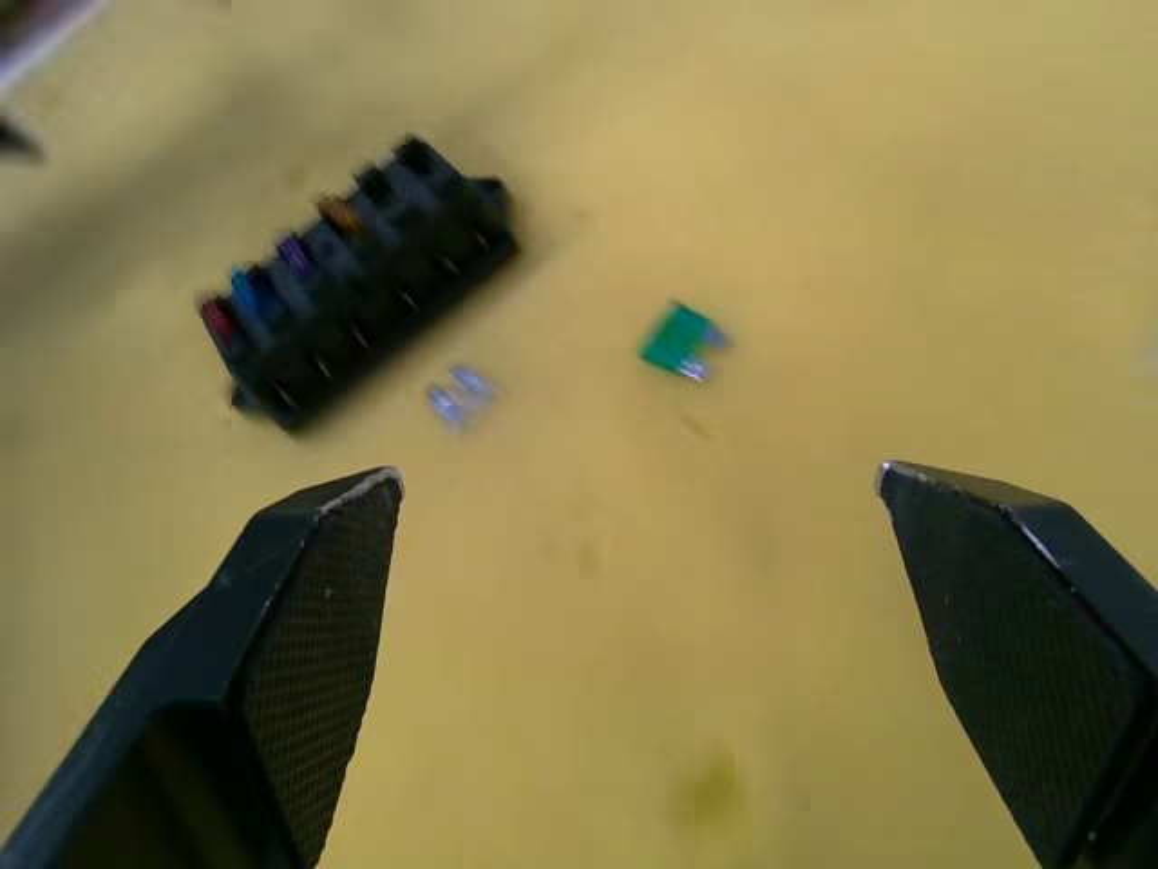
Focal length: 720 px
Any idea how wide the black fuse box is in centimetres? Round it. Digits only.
4
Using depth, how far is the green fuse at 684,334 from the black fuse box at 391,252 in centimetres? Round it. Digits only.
9
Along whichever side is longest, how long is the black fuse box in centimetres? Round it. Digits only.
9
